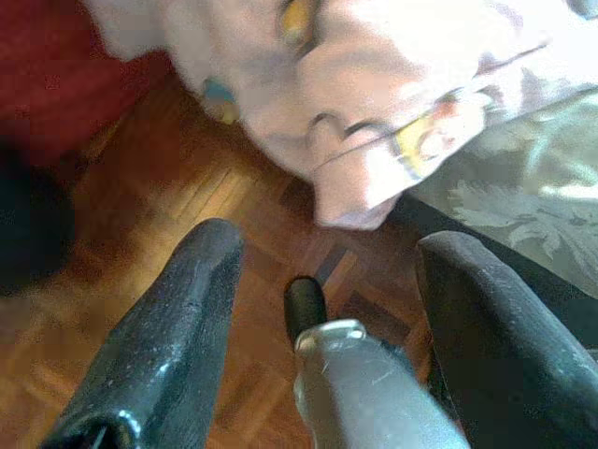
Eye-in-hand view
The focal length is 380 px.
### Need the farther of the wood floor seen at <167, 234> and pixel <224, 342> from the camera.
My answer is the wood floor seen at <167, 234>.

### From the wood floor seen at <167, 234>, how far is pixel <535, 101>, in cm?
I get 56.9 cm.

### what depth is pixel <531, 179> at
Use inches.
Maybe 11.3 in.

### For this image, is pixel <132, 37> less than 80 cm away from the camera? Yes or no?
Yes

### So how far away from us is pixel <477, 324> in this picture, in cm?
7.1 cm or so.

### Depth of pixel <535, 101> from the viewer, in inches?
It's roughly 9.3 in from the lens.

